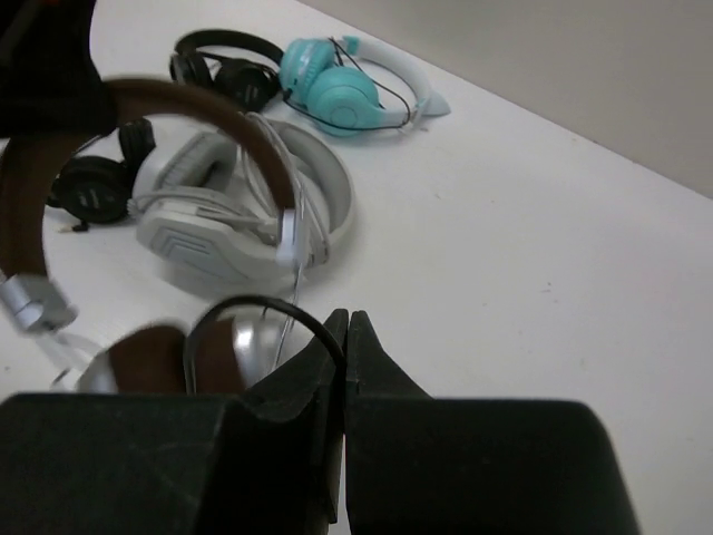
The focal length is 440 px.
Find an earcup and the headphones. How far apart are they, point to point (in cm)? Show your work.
Earcup: at (342, 97), depth: about 51.4 cm
Headphones: at (248, 83), depth: about 52.7 cm
Offset across the image: about 11.6 cm
Depth offset = 52.7 - 51.4 = 1.3 cm
Total distance = sqrt(offset across the image^2 + depth offset^2) = sqrt(11.6^2 + 1.3^2) = 11.7 cm
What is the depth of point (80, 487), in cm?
2.9
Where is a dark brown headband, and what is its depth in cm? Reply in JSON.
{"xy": [33, 161], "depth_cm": 21.2}
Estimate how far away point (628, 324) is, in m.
0.492
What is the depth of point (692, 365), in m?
0.477
